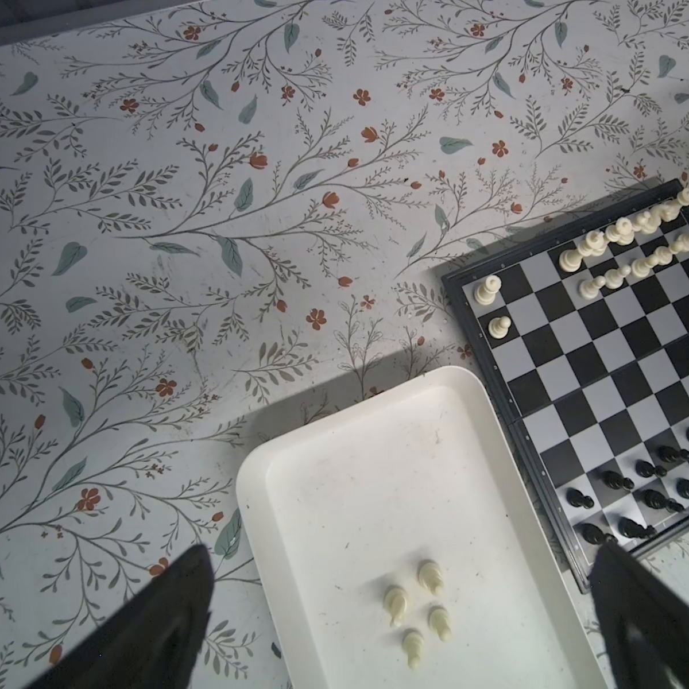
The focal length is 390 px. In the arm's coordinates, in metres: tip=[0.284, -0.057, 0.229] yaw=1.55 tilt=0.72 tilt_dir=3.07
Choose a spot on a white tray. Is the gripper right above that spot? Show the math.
White tray: at (391, 486)
Spot straight below the gripper: (384, 487)
Offset right in the picture ~ 0.006 m
Offset up in the picture ~ 0.000 m
Picture right, in the arm's axes = (cos(yaw), sin(yaw)) = (cos(1.55), sin(1.55)) = (0.021, 1.000)
Picture up, in the arm's axes = (-sin(yaw), cos(yaw)) = (-1.000, 0.021)
Move = offset right * picture right + offset up * picture up = 0.006 * (0.021, 1.000) + 0.000 * (-1.000, 0.021) = (0.000, 0.006) m
Goal = tip + move = (0.284, -0.057) + (0.000, 0.006) = (0.284, -0.051) m
Distance to move = sqrt(0.000**2 + 0.006**2) = 0.006 m
Lined up (within 0.02 m)? 0.006 < 0.02, so yes
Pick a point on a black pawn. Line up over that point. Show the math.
Black pawn: at (614, 479)
Spot straight below the gripper: (384, 487)
Offset right in the picture ~ 0.177 m
Offset up in the picture ~ 0.006 m
Picture right, in the arm's axes = (cos(yaw), sin(yaw)) = (cos(1.55), sin(1.55)) = (0.021, 1.000)
Picture up, in the arm's axes = (-sin(yaw), cos(yaw)) = (-1.000, 0.021)
Move = offset right * picture right + offset up * picture up = 0.177 * (0.021, 1.000) + 0.006 * (-1.000, 0.021) = (-0.002, 0.177) m
Goal = tip + move = (0.284, -0.057) + (-0.002, 0.177) = (0.282, 0.120) m
Distance to move = sqrt((-0.002)**2 + 0.177**2) = 0.177 m
Lined up before the move (within 0.02 m)? 0.177 >= 0.02, so no
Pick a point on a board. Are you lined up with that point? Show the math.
Board: at (628, 367)
Spot straight below the gripper: (384, 487)
Offset right in the picture ~ 0.201 m
Offset up in the picture ~ 0.088 m
Picture right, in the arm's axes = (cos(yaw), sin(yaw)) = (cos(1.55), sin(1.55)) = (0.021, 1.000)
Picture up, in the arm's axes = (-sin(yaw), cos(yaw)) = (-1.000, 0.021)
Move = offset right * picture right + offset up * picture up = 0.201 * (0.021, 1.000) + 0.088 * (-1.000, 0.021) = (-0.084, 0.203) m
Goal = tip + move = (0.284, -0.057) + (-0.084, 0.203) = (0.200, 0.146) m
Distance to move = sqrt((-0.084)**2 + 0.203**2) = 0.220 m
Lined up (within 0.02 m)? 0.220 >= 0.02, so no
